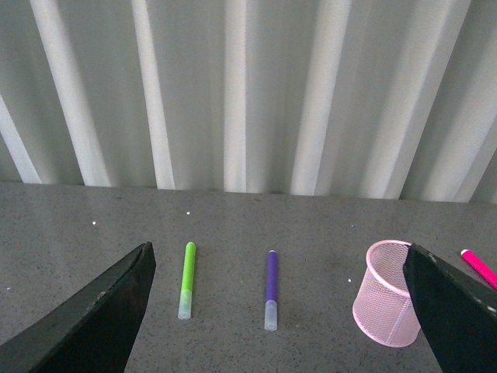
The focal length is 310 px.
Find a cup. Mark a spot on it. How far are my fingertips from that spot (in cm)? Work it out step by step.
Where the fingertips would meet: at (275, 256), depth: about 10.2 cm
Cup: at (382, 295), depth: about 34.4 cm
Forward = object depth - fingertip depth = 34.4 - 10.2 = 24.2 cm
Right of the fingertips: about 14.1 cm
Down from the fingertips: about 9.5 cm
Total distance = sqrt(forward^2 + right^2 + down^2) = sqrt(24.2^2 + 14.1^2 + 9.5^2) = 29.6 cm
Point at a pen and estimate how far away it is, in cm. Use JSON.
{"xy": [272, 289], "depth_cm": 43.3}
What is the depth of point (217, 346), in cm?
36.7
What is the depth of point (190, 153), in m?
0.64
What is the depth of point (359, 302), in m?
0.39
